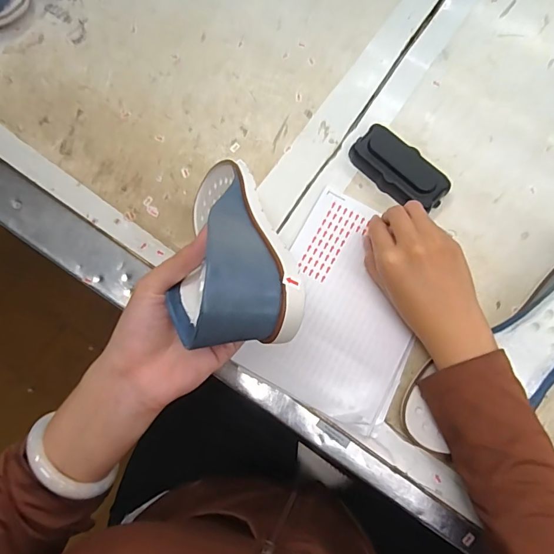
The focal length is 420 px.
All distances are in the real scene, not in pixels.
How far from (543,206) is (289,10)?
37.0cm

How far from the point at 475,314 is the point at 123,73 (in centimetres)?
46.6

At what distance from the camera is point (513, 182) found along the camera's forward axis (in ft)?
1.504

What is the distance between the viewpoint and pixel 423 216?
0.383 metres

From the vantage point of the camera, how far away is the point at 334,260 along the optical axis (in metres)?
0.435

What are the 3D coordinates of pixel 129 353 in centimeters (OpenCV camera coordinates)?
(-9.9, 5.1, 28.0)

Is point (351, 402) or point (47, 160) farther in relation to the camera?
point (47, 160)

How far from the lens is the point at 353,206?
1.471ft

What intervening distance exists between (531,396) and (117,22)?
616mm

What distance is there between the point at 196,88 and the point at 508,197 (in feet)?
1.220

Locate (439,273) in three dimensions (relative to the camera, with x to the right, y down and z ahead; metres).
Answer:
(0.138, -0.003, 0.355)

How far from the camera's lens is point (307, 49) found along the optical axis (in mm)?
494

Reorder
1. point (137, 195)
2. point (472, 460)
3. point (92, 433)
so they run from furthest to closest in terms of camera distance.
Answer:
point (137, 195) → point (472, 460) → point (92, 433)

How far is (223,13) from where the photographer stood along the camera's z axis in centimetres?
50.3

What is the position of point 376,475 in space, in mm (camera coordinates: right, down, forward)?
(99, 197, 415)

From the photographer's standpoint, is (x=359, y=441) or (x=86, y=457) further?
(x=359, y=441)

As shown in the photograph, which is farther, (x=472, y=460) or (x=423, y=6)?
(x=423, y=6)

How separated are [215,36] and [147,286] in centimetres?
36.5

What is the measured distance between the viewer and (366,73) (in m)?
0.487

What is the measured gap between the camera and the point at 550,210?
448 millimetres

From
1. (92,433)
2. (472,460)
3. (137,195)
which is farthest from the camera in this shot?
(137,195)

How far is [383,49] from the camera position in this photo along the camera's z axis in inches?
19.39

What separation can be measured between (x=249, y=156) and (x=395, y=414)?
12.26 inches
